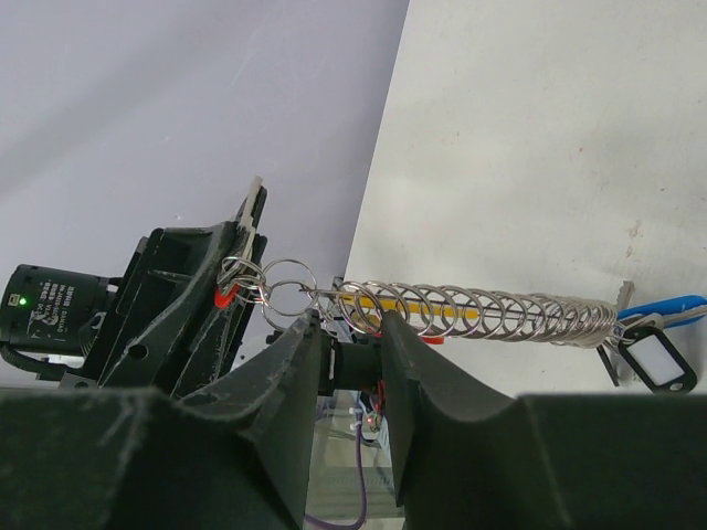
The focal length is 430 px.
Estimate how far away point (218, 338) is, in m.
0.200
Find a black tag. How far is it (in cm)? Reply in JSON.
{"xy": [649, 352], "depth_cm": 22.3}
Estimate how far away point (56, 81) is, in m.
0.654
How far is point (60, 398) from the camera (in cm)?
3.4
